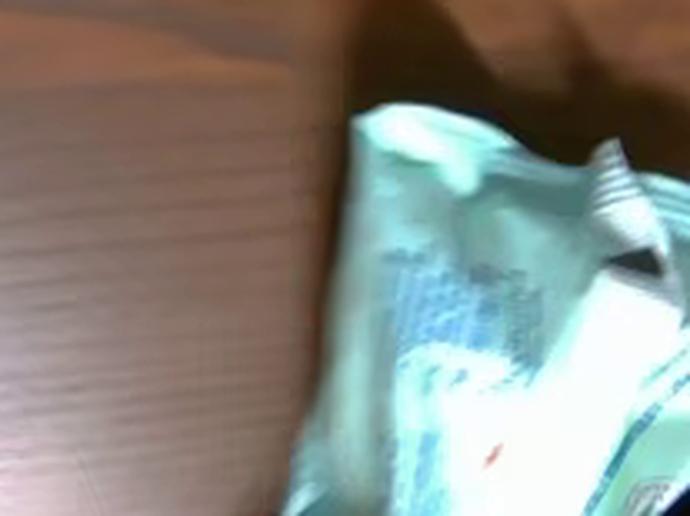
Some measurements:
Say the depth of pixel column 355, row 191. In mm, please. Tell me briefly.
The distance between the lens and pixel column 355, row 191 is 172 mm.
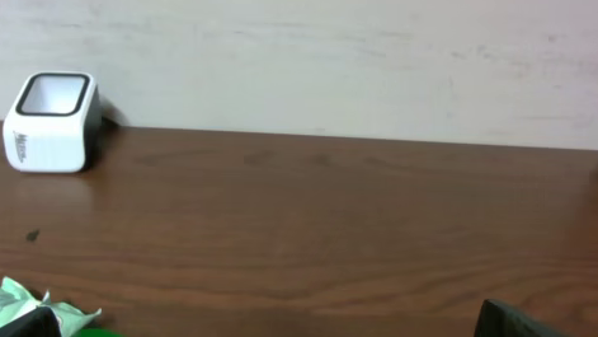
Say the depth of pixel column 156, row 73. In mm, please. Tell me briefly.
The distance between the lens and pixel column 156, row 73 is 552 mm.
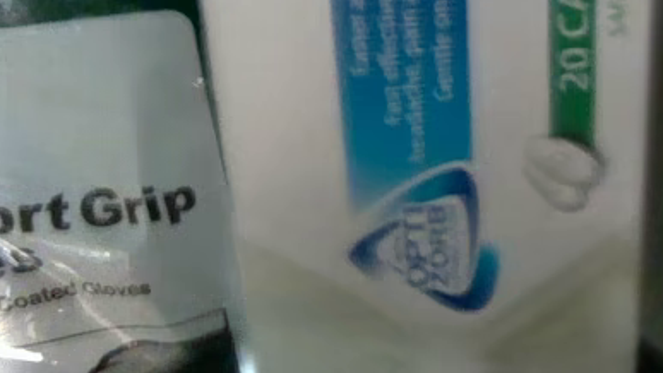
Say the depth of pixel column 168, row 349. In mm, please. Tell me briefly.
The distance between the lens and pixel column 168, row 349 is 93 mm.
